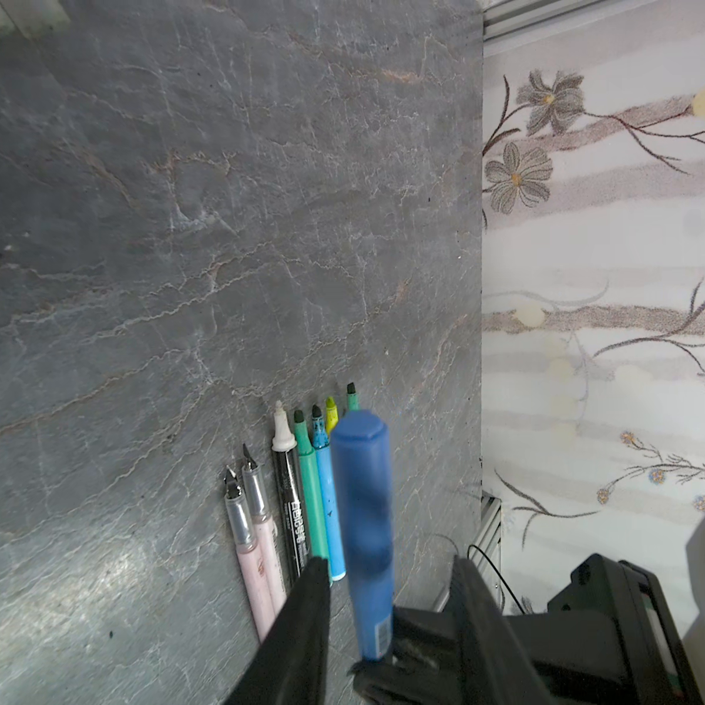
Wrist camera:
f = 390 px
- How far is the white cap located at column 284, row 442 from my fingertips?
- Distance is 15.1 cm.
